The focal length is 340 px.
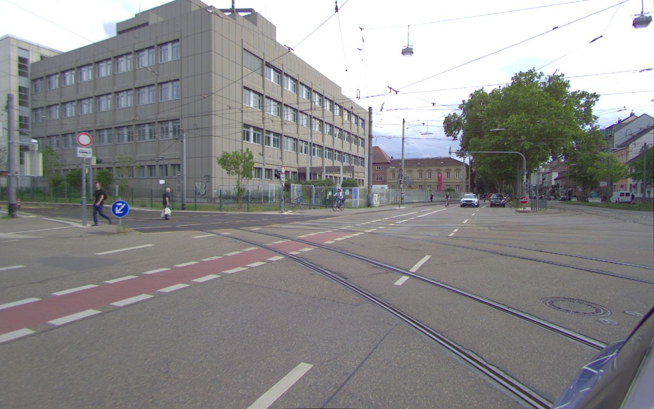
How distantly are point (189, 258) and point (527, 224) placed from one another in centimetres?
1528

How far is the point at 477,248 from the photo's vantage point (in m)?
9.15

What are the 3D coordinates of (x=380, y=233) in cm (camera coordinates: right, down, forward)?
(215, 116, 1246)

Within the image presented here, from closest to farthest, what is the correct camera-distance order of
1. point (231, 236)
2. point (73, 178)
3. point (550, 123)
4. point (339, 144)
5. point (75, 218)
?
point (231, 236) < point (75, 218) < point (550, 123) < point (73, 178) < point (339, 144)

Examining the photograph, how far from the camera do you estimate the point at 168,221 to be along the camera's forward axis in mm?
16905

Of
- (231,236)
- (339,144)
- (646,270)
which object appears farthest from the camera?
(339,144)

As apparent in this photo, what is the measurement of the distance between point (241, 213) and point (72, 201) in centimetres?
2394

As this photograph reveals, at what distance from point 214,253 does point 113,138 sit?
155ft

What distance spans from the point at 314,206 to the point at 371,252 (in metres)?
21.0

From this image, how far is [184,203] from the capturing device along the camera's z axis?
1286 inches

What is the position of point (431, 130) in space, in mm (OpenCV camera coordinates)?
(12081, -7463, 37500)

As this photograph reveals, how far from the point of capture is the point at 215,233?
12100mm

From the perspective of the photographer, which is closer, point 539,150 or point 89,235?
point 89,235

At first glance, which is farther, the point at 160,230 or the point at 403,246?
the point at 160,230

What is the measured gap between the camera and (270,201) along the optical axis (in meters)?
36.3

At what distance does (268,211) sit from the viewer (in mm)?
25280

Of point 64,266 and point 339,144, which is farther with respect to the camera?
point 339,144

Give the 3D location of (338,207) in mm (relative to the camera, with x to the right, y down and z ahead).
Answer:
(1375, 608, 30433)

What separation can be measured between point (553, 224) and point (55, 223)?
933 inches

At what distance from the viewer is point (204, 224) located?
1533 cm

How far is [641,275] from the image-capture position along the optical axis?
6.21 m

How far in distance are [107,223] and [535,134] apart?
4336 centimetres

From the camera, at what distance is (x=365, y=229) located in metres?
13.6
